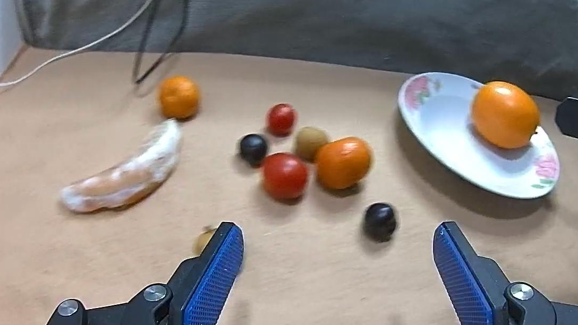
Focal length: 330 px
(1) In image terms, which way, left or right, should the gripper shift to go from the peeled segment over to the red tomato at (284, 176)?
Solution: right
(2) To stop the peeled segment from being pushed sideways into the brown longan, which side of the peeled segment should a stopper go on, right or left, as the camera sees it?
Solution: right
(3) Which side of the small mandarin at (179, 97), right or left from the camera's view, is nearer to the red tomato at (284, 176) for a hand to reach in?
Solution: right
(4) If a divider were set up midway between the small mandarin at (179, 97) and the dark grape at (380, 222), which compartment would the dark grape at (380, 222) end up in, from the camera's view: right or left?
Solution: right
(5) If the smaller tomato at (281, 118) had been mistakenly moved to exactly where the dark grape at (380, 222) is, which way would it need to go back in the image, right or left?
Solution: left
